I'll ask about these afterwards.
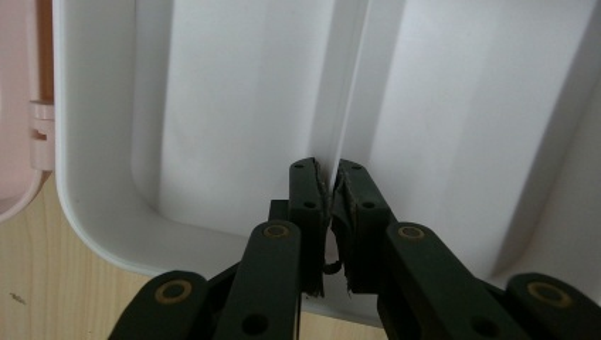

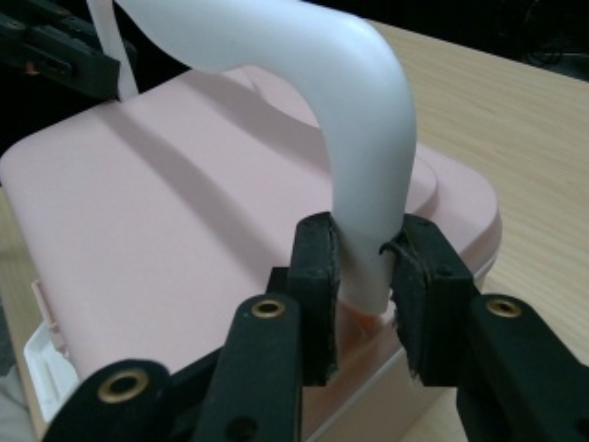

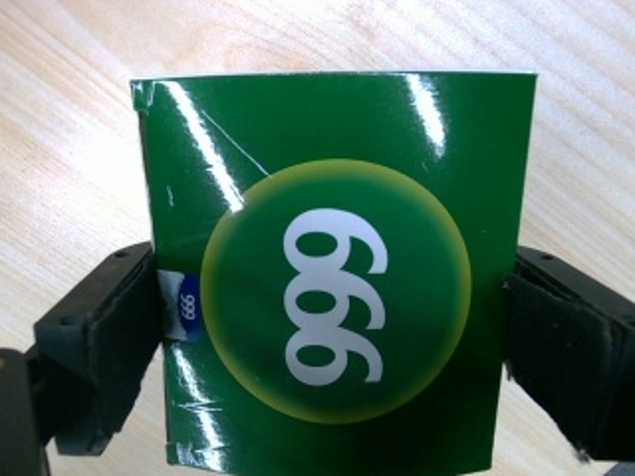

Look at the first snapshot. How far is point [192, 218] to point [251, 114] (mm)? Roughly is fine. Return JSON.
{"estimate_mm": 41}

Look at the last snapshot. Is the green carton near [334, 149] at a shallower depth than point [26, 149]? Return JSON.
{"estimate": true}

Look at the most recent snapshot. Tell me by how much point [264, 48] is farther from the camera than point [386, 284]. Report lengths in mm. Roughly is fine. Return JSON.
{"estimate_mm": 67}

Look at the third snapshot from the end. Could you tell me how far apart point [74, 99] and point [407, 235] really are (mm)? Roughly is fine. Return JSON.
{"estimate_mm": 97}

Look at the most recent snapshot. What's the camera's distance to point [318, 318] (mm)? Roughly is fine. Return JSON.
{"estimate_mm": 84}

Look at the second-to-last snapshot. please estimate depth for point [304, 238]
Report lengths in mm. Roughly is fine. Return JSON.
{"estimate_mm": 88}

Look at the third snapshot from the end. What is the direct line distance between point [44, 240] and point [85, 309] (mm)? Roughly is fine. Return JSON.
{"estimate_mm": 69}

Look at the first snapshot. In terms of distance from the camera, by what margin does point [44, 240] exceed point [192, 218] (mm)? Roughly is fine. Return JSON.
{"estimate_mm": 149}

